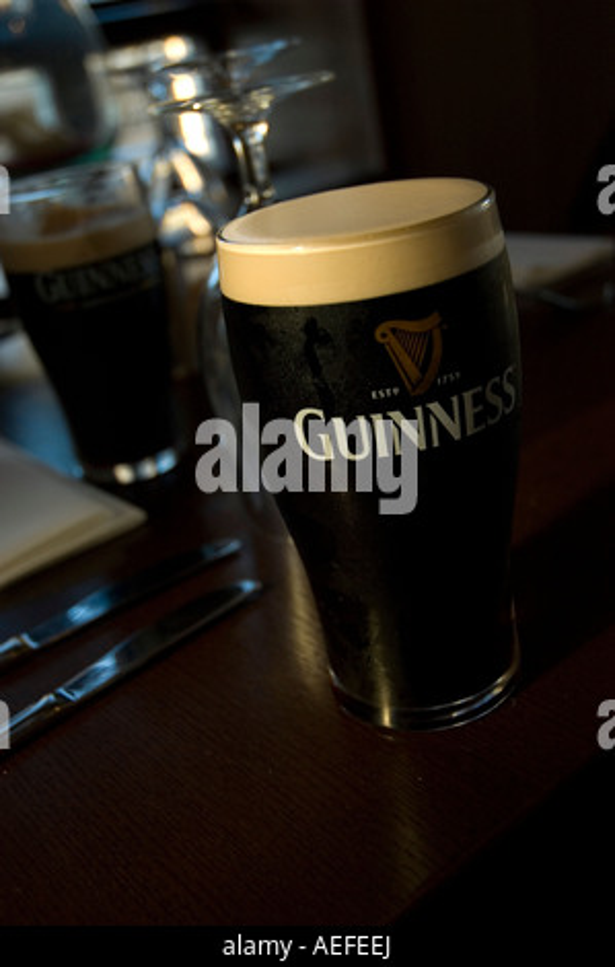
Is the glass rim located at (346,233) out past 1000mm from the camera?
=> no
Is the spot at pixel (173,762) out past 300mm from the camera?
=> yes
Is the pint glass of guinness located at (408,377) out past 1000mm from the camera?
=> no
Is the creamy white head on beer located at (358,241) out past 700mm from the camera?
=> no
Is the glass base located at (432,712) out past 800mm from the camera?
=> no
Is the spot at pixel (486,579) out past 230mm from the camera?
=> yes
